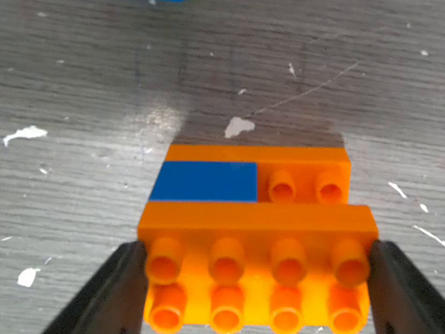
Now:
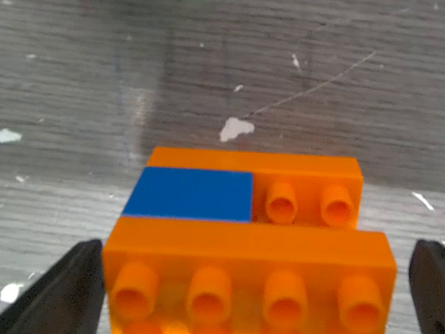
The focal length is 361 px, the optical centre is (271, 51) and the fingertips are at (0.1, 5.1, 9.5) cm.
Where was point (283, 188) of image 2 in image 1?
[283, 175]
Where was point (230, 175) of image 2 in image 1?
[238, 166]
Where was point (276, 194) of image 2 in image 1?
[277, 180]
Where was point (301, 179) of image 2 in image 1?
[298, 167]
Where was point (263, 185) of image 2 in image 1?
[266, 173]
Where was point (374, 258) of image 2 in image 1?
[360, 225]
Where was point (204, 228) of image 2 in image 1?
[216, 209]
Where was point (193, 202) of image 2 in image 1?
[205, 188]
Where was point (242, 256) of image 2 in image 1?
[252, 228]
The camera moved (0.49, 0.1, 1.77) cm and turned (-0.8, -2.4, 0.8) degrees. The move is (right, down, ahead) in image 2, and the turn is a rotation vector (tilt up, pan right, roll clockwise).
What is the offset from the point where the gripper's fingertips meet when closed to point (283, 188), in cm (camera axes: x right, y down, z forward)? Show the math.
Match in image 1: (283, 175)
Lens distortion: small
Corrected for the turn = (283, 175) rotated by (0.8, 2.4, -0.8) degrees = (300, 169)
Parallax in y = 169 − 188 = -19 px
Pixels from centre = 169 − 51 = 118 px
Depth = (focal length × move down − pixels from centre × move ahead) / parallax = (361 × 0.1 − 118 × 1.77) / (-19) = (36.1 − 208.86) / (-19) = -172.76 / (-19) = 9.1 cm
Right of the camera ≈ 0.3 cm
Down from the camera ≈ 3.2 cm
From the fingertips = (right, down, depth) − fingertips = (0.3, 3.2, 9.1) − (0.1, 5.1, 9.5) = (0.2, -1.9, -0.4) cm
Between the fingers? no
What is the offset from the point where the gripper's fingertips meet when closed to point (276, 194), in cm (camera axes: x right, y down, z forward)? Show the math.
Match in image 1: (277, 180)
Lens distortion: small
Corrected for the turn = (277, 180) rotated by (0.8, 2.4, -0.8) degrees = (294, 174)
Parallax in y = 174 − 194 = -20 px
Pixels from centre = 174 − 51 = 123 px
Depth = (focal length × move down − pixels from centre × move ahead) / parallax = (361 × 0.1 − 123 × 1.77) / (-20) = (36.1 − 217.71) / (-20) = -181.61 / (-20) = 9.1 cm
Right of the camera ≈ 0.1 cm
Down from the camera ≈ 3.4 cm
From the fingertips = (right, down, depth) − fingertips = (0.1, 3.4, 9.1) − (0.1, 5.1, 9.5) = (0.0, -1.7, -0.4) cm
Between the fingers? maybe
